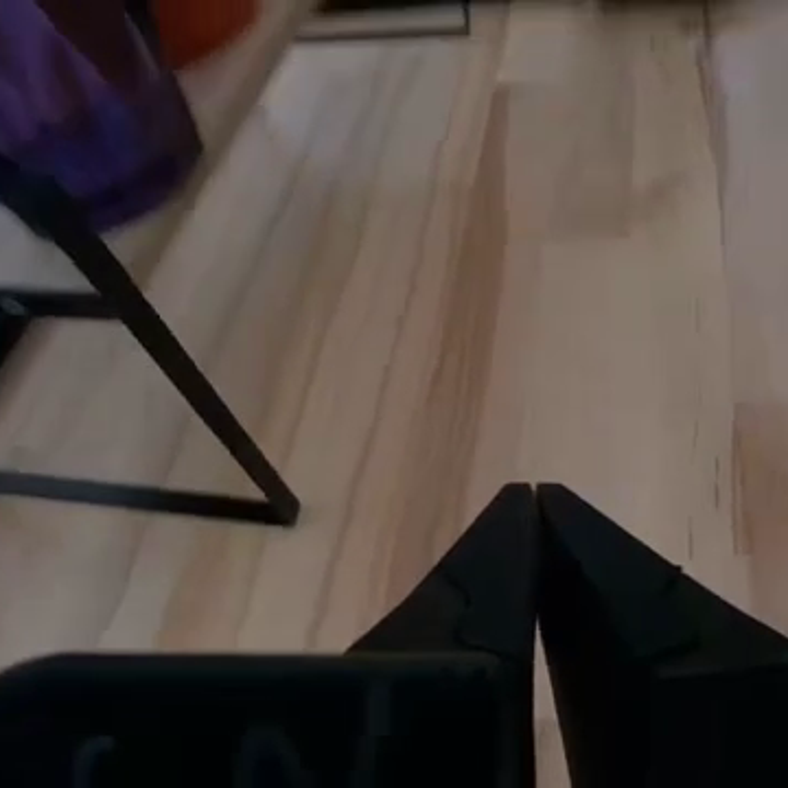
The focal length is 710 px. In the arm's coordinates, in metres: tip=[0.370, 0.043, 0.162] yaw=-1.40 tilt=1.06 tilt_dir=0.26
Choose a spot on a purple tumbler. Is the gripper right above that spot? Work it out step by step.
Purple tumbler: at (40, 68)
Where the gripper would land: (591, 777)
Gap right in the picture ≈ -0.115 m
Gap up in the picture ≈ 0.118 m
Picture right, in the arm's axes = (cos(yaw), sin(yaw)) = (cos(-1.40), sin(-1.40)) = (0.170, -0.985)
Picture up, in the arm's axes = (-sin(yaw), cos(yaw)) = (0.985, 0.170)
Move = gap right × picture right + gap up × picture up = -0.115 × (0.170, -0.985) + 0.118 × (0.985, 0.170) = (0.097, 0.133) m
New position = tip + move = (0.370, 0.043) + (0.097, 0.133) = (0.467, 0.176) m
Length of the move = √(0.097² + 0.133²) = 0.165 m
Lined up (within 0.02 m)? 0.165 ≥ 0.02, so no
